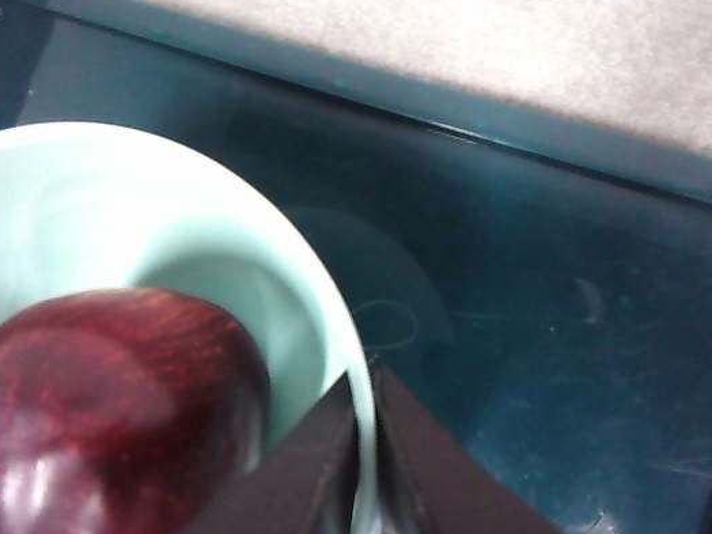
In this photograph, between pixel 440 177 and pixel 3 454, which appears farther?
pixel 440 177

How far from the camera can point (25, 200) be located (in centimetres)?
13.6

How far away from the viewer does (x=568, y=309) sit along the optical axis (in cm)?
14.1

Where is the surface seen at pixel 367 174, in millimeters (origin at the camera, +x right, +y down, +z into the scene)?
(3, -24, 155)

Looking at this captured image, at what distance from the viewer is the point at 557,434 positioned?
0.141 m

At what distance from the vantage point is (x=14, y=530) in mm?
109

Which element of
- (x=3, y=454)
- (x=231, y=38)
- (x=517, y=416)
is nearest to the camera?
(x=3, y=454)

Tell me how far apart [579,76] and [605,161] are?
0.023 m

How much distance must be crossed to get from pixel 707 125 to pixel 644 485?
3.22 inches

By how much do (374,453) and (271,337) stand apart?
0.057 meters

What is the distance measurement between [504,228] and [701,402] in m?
0.056

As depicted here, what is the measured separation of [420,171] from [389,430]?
2.91 inches

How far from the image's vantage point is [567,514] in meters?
0.140

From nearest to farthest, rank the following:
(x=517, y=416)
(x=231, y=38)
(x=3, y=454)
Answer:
1. (x=3, y=454)
2. (x=517, y=416)
3. (x=231, y=38)

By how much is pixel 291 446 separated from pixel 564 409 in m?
0.076

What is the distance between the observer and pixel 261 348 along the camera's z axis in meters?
0.153

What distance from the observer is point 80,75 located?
0.177 m

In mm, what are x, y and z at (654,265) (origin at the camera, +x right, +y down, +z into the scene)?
(67, 0, 137)

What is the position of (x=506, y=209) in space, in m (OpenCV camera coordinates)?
(0.036, -0.014, 0.146)

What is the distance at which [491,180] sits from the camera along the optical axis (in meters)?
0.147

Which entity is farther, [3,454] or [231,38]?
[231,38]

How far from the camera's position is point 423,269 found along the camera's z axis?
0.150 metres
